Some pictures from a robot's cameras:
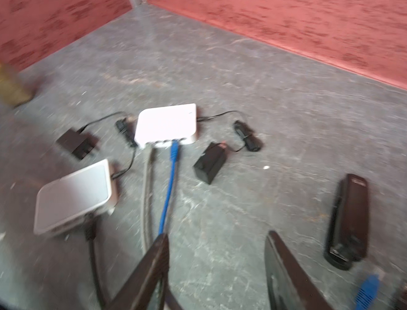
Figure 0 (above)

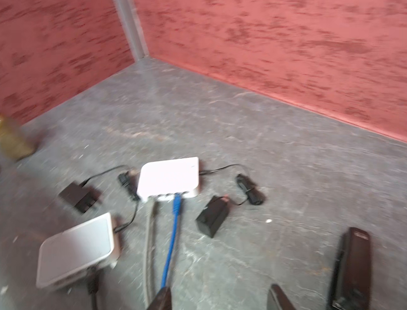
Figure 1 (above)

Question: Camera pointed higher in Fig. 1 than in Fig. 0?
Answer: Yes.

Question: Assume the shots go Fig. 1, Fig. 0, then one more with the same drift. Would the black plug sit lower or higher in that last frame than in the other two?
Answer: Higher.

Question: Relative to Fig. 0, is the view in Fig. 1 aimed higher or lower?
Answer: Higher.

